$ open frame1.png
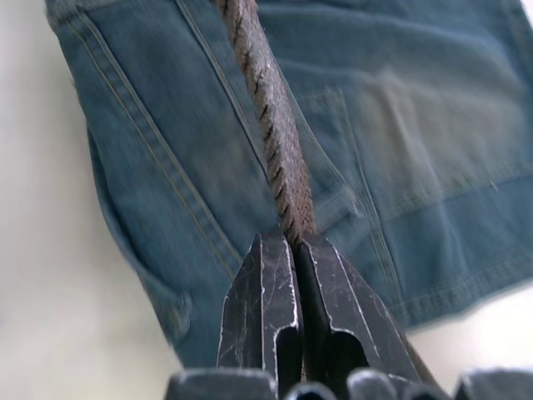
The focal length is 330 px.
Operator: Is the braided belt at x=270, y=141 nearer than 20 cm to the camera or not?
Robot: yes
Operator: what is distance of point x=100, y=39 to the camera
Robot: about 16.9 cm
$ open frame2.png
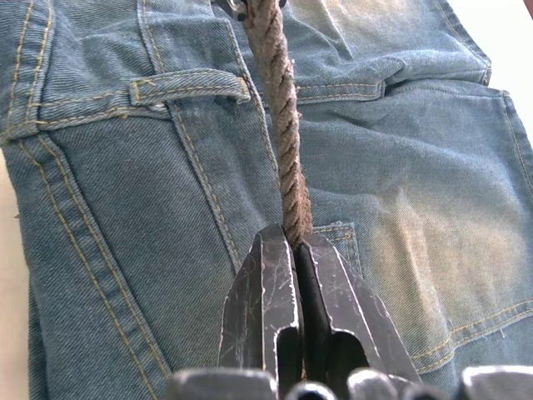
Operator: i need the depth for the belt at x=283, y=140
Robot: about 8.6 cm
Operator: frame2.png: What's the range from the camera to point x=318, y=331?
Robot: about 6.4 cm
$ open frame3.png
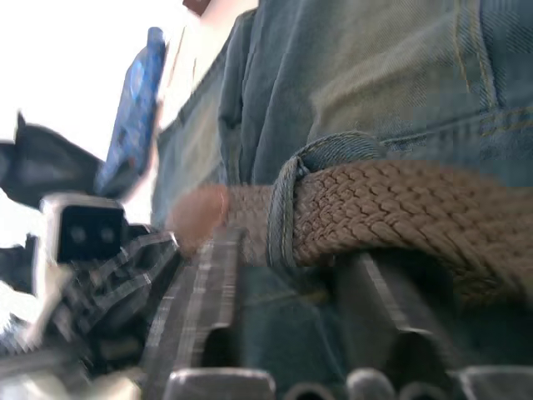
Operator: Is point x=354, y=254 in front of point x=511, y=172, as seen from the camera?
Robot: yes
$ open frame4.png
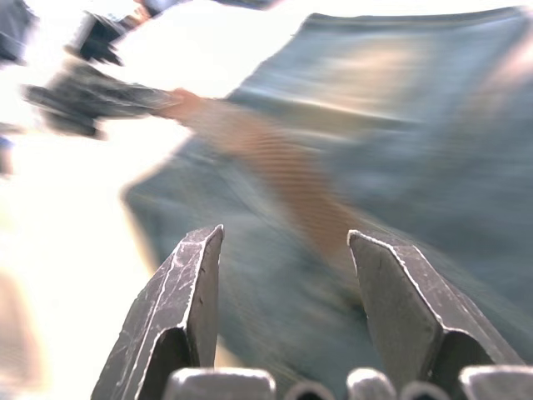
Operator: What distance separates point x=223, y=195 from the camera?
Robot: about 26.7 cm
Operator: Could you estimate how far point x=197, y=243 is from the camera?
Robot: about 8.0 cm
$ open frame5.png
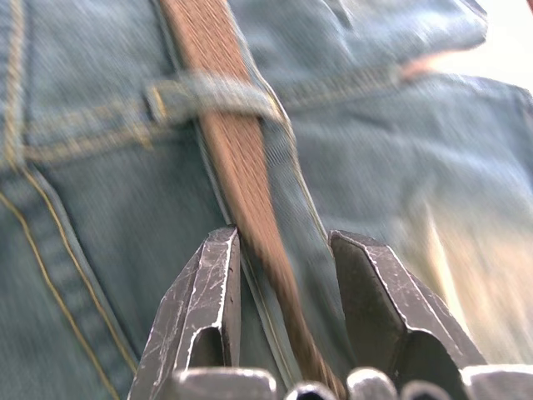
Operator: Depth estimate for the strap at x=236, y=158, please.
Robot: about 10.4 cm
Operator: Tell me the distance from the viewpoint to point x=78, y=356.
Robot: about 9.0 cm
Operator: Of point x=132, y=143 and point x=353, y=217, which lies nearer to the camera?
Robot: point x=132, y=143
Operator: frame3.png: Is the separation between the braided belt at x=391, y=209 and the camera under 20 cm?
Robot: yes
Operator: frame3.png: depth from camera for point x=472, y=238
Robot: about 7.1 cm
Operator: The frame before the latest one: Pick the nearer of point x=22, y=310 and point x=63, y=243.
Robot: point x=22, y=310
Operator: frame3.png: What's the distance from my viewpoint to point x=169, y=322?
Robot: about 6.2 cm
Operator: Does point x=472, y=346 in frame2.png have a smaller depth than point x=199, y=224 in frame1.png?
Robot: no
